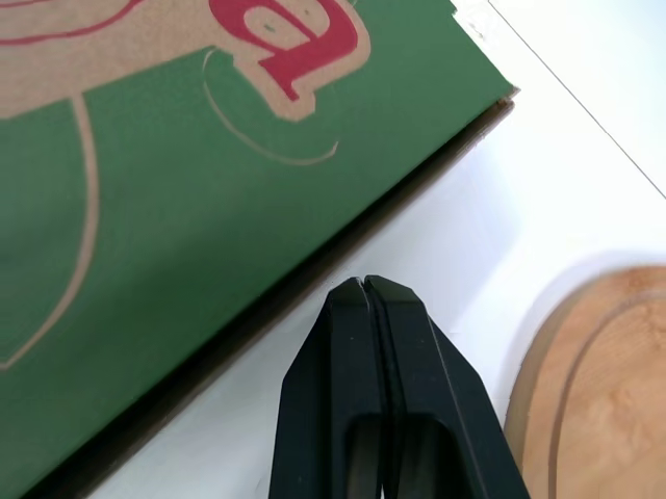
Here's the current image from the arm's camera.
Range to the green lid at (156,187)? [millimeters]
~75 mm
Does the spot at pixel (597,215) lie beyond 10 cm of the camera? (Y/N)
Y
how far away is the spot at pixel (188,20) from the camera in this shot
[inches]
~3.4 in
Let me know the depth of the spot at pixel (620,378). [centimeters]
~16.5 cm
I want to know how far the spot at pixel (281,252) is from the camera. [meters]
~0.080 m
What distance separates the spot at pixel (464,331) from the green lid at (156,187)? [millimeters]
~124 mm
